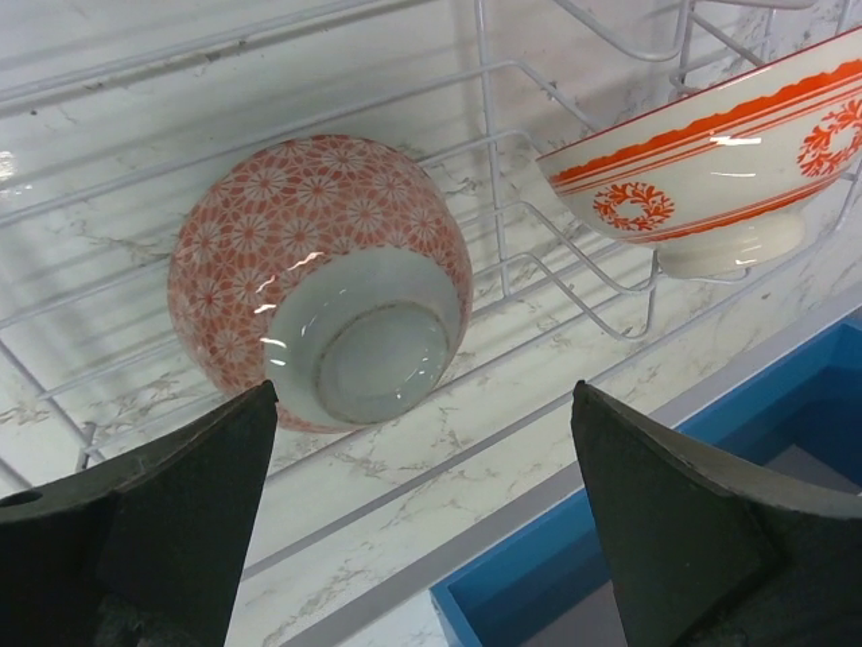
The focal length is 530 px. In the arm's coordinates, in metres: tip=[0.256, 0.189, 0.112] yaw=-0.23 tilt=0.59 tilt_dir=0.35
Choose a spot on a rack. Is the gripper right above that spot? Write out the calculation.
Rack: pixel (590, 262)
Where the gripper would land: (381, 352)
Gap right in the picture ~ 0.161 m
Gap up in the picture ~ -0.032 m (measured in the arm's xy plane; from this camera angle, the point appears above the landing spot)
Picture right, in the arm's axes = (cos(yaw), sin(yaw)) = (cos(-0.23), sin(-0.23)) = (0.974, -0.228)
Picture up, in the arm's axes = (-sin(yaw), cos(yaw)) = (0.228, 0.974)
Move = gap right * picture right + gap up * picture up = 0.161 * (0.974, -0.228) + (-0.032) * (0.228, 0.974) = (0.150, -0.068) m
Target = tip + move = (0.256, 0.189) + (0.150, -0.068) = (0.406, 0.121) m
Length of the move = sqrt(0.150**2 + (-0.068)**2) = 0.165 m
Lined up (within 0.02 m)? 0.165 >= 0.02, so no
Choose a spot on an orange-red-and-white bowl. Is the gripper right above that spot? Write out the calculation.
Orange-red-and-white bowl: pixel (707, 178)
Where the gripper would land: (381, 352)
Gap right in the picture ~ 0.088 m
Gap up in the picture ~ 0.053 m
Picture right, in the arm's axes = (cos(yaw), sin(yaw)) = (cos(-0.23), sin(-0.23)) = (0.974, -0.228)
Picture up, in the arm's axes = (-sin(yaw), cos(yaw)) = (0.228, 0.974)
Move = gap right * picture right + gap up * picture up = 0.088 * (0.974, -0.228) + 0.053 * (0.228, 0.974) = (0.098, 0.032) m
Target = tip + move = (0.256, 0.189) + (0.098, 0.032) = (0.354, 0.221) m
Length of the move = sqrt(0.098**2 + 0.032**2) = 0.103 m
Lined up (within 0.02 m)? 0.103 >= 0.02, so no
